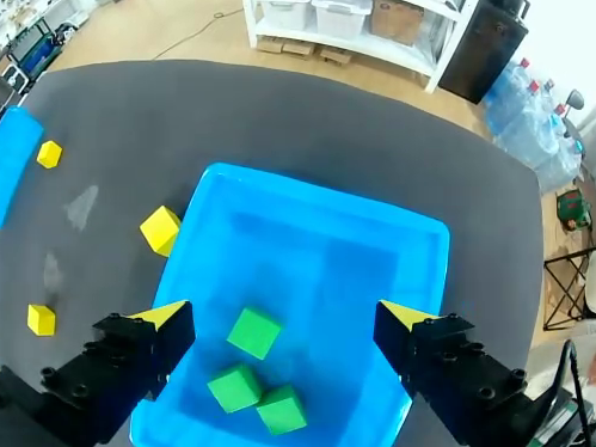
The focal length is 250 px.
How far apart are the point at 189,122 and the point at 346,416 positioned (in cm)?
34.2

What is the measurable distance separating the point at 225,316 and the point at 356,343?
11.1 cm

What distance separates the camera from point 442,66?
0.98 m

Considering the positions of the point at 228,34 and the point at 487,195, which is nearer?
the point at 487,195

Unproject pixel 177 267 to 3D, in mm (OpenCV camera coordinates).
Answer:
(-75, 28, 144)

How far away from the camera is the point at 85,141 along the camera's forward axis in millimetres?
261

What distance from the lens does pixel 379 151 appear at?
0.24 meters

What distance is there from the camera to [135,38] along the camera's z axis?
4.665ft

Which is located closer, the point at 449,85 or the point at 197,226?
the point at 197,226

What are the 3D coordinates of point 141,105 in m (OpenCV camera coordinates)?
(-0.215, -0.161, 0.271)

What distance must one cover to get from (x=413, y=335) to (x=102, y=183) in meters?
0.34

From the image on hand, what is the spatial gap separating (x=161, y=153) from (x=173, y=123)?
0.04m

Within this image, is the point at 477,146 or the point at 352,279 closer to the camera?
the point at 352,279

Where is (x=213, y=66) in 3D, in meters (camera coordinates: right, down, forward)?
(-0.116, -0.216, 0.285)

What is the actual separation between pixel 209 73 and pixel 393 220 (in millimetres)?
298

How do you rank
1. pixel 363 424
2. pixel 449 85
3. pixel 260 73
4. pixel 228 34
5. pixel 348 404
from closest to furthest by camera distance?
pixel 363 424 → pixel 348 404 → pixel 260 73 → pixel 449 85 → pixel 228 34

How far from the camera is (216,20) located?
1404mm

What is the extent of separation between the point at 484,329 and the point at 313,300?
18.5 centimetres

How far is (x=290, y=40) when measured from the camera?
1214 mm

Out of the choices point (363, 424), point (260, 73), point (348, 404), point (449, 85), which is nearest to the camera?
point (363, 424)

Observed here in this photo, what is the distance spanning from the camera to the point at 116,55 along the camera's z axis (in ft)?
4.49

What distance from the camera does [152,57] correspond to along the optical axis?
130.1 centimetres

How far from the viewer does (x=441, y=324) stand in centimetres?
8.0
